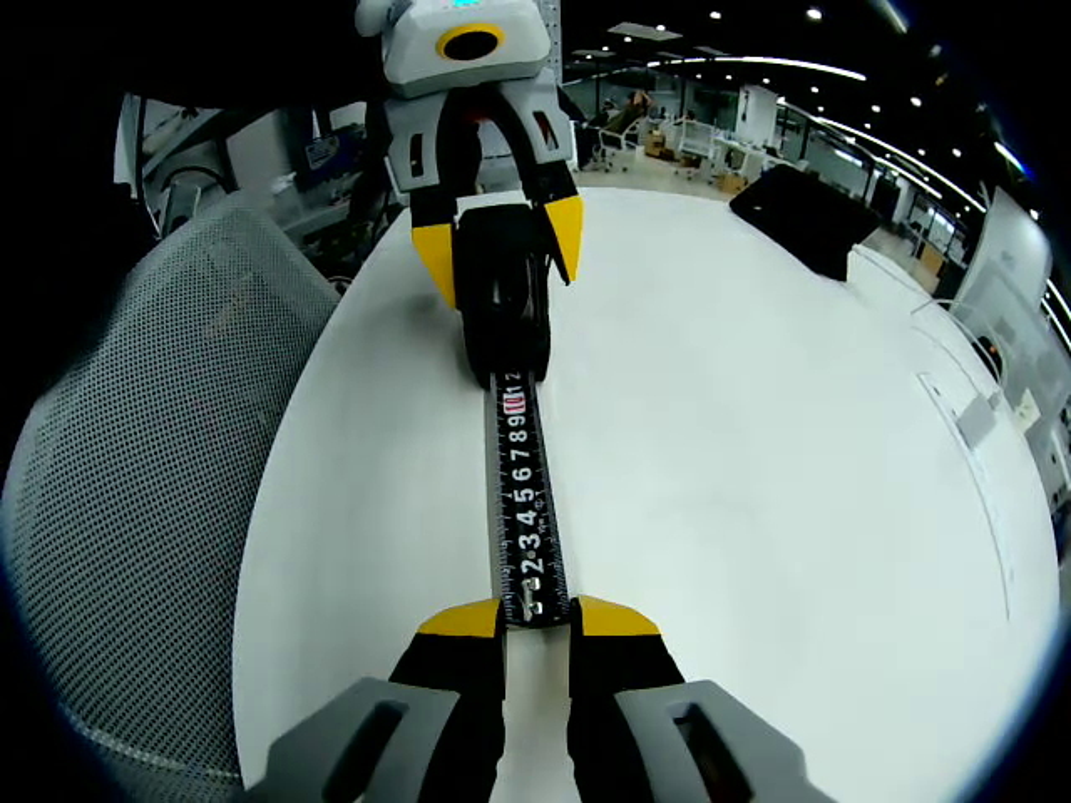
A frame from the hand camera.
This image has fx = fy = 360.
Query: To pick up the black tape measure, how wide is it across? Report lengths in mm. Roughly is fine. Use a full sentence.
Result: The estimated width of the black tape measure is 22 mm.
